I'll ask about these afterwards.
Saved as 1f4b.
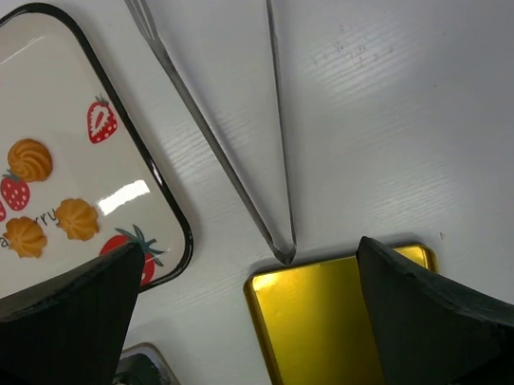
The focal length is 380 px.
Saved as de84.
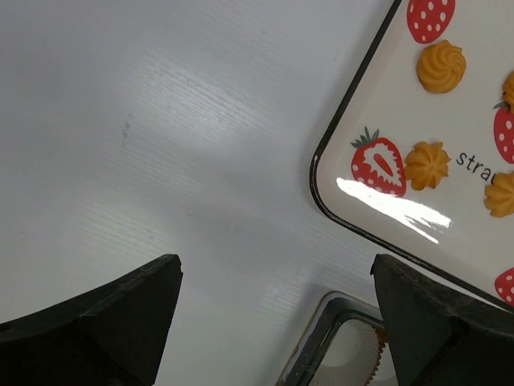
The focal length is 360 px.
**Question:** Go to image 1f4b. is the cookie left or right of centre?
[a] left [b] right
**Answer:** a

